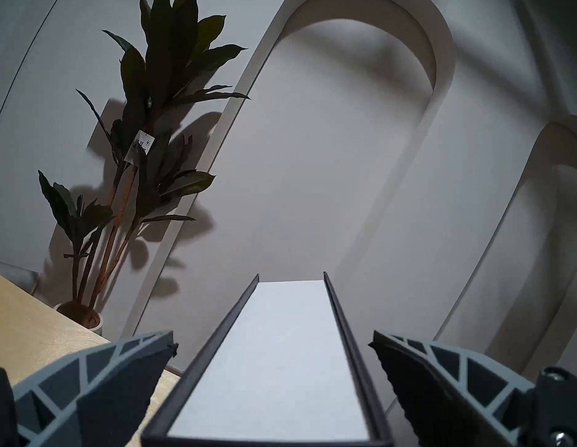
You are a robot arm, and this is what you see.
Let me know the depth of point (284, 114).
The depth is 1439 mm.

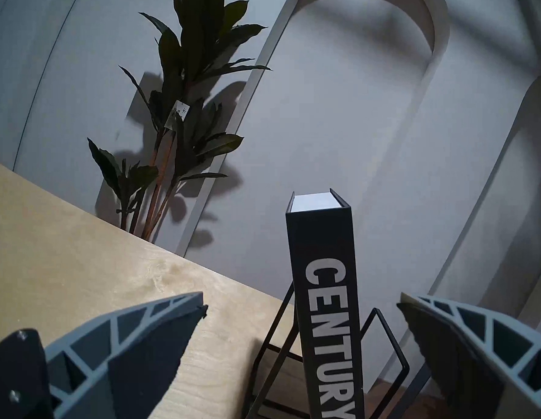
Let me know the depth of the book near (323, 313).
The depth is 214 mm.

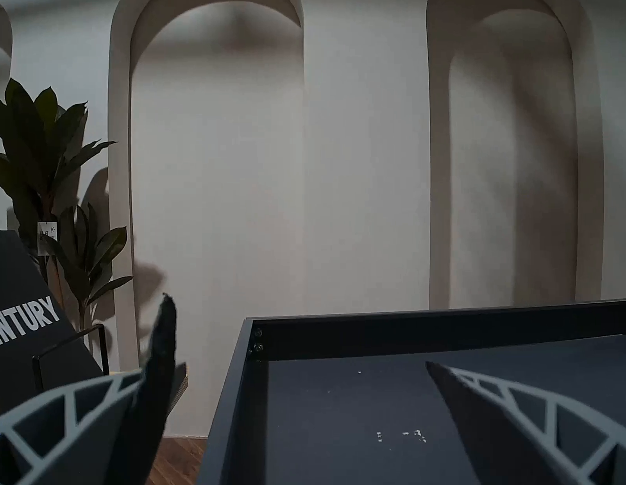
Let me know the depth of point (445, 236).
The depth is 1707 mm.

